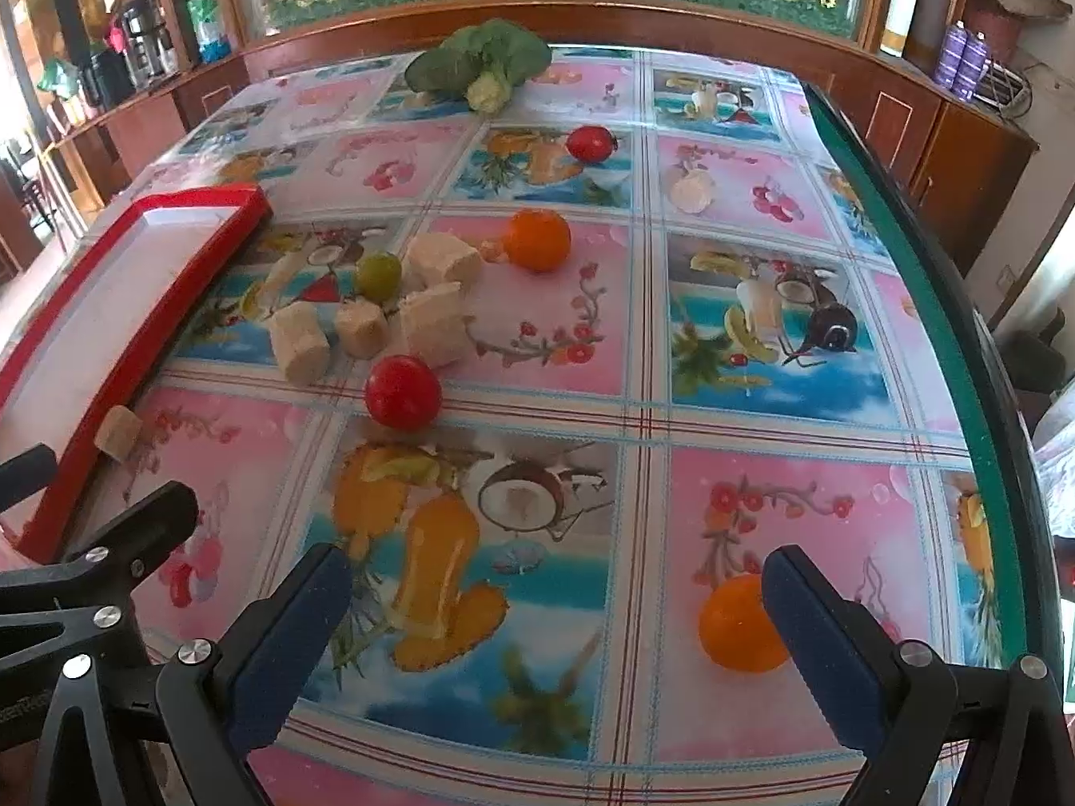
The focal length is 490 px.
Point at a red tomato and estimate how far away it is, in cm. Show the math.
Location: (403, 391)
Opposite edges: (367, 377), (441, 409)
Span in the image = sqrt((441 - 367)^2 + (409 - 377)^2) = 81 px
Actual span ≈ 3.3 cm
Distance from the camera = focal length * actual span / span in the image = 490 * 3.3 / 81 = 20.0 cm
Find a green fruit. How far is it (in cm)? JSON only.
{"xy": [380, 276], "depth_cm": 23.7}
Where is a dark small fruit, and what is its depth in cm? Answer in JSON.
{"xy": [834, 328], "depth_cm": 21.4}
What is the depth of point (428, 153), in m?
0.34
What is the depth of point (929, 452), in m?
0.19
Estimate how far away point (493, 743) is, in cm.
13.4
